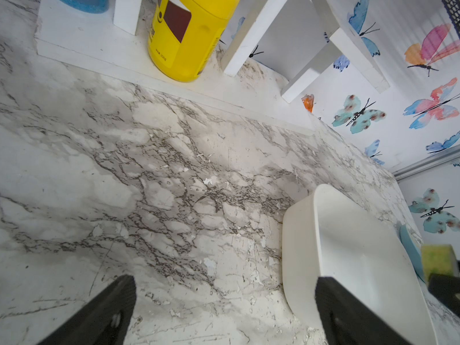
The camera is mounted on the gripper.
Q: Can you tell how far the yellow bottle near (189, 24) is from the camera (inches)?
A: 7.6 inches
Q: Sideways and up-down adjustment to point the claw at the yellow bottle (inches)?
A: left: 1.4 inches, up: 5.0 inches
